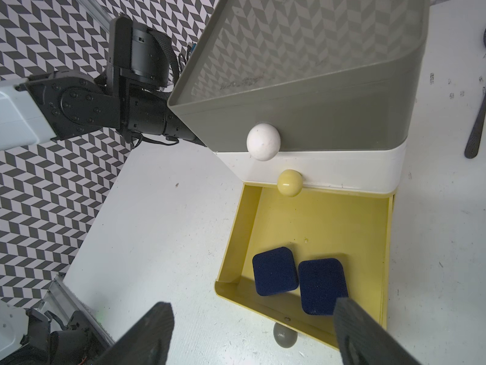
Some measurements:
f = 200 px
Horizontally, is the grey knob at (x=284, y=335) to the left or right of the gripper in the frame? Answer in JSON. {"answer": "right"}
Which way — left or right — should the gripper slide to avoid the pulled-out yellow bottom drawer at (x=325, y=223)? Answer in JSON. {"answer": "left"}
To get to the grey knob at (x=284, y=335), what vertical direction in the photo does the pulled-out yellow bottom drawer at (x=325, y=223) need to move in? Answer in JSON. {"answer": "down"}
